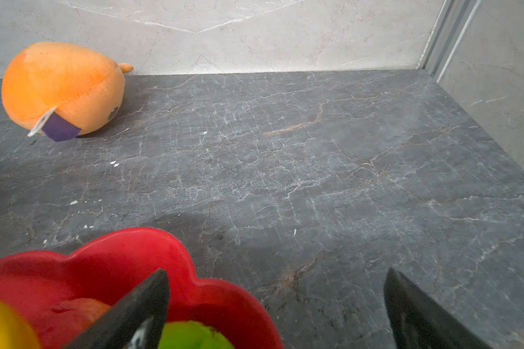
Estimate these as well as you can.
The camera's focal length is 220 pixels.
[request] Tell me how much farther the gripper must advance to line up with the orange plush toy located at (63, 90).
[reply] Approximately 7.1 inches
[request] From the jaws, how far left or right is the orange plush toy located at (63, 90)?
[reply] 9.0 inches to the left
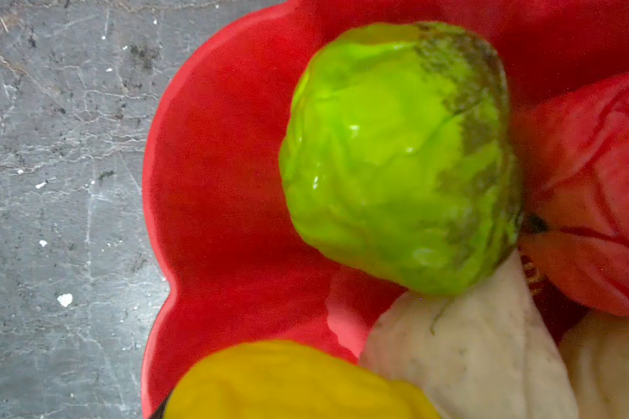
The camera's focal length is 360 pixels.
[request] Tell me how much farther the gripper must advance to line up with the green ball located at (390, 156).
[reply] Approximately 0.5 inches
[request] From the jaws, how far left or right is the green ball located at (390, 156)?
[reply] 0.8 inches to the right
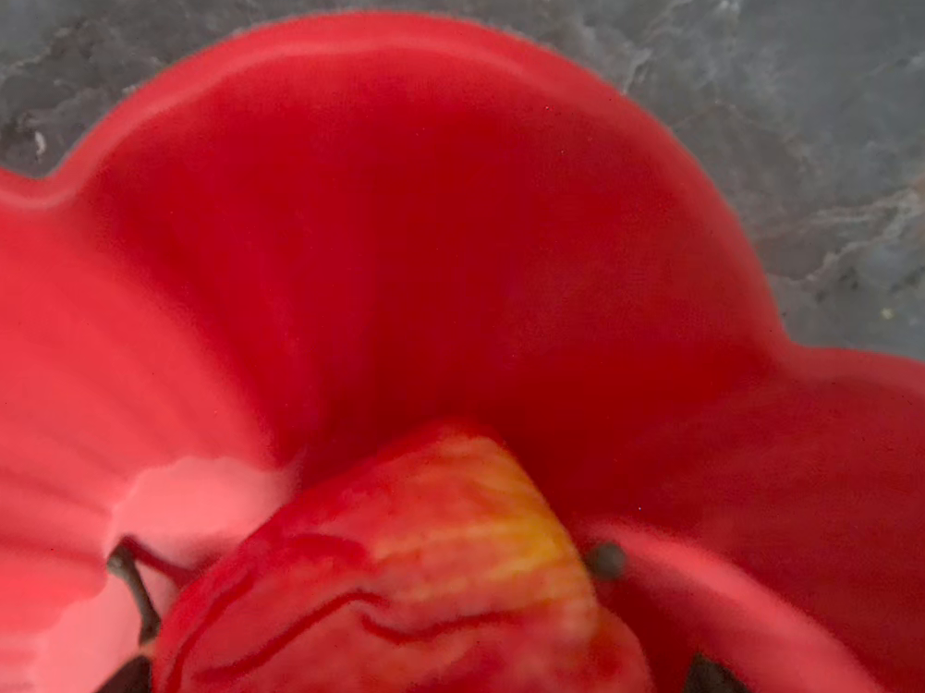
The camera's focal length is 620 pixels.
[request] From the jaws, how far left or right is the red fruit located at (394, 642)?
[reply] 0.1 inches to the left
